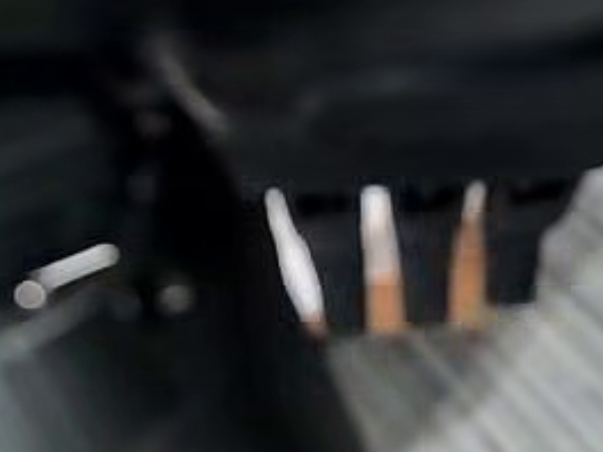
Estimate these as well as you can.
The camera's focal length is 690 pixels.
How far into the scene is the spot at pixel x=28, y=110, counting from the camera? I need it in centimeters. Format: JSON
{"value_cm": 6.9}
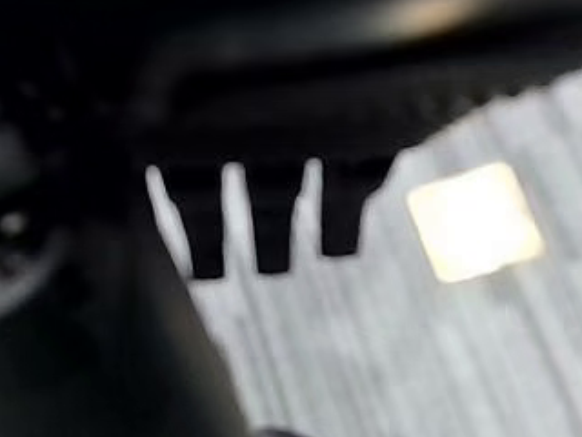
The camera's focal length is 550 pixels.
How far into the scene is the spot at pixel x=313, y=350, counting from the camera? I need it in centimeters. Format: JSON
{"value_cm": 59.8}
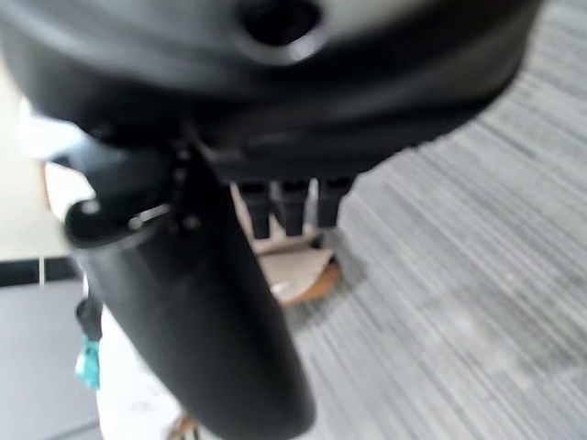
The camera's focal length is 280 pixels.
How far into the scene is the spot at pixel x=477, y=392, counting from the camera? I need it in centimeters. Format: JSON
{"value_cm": 68.4}
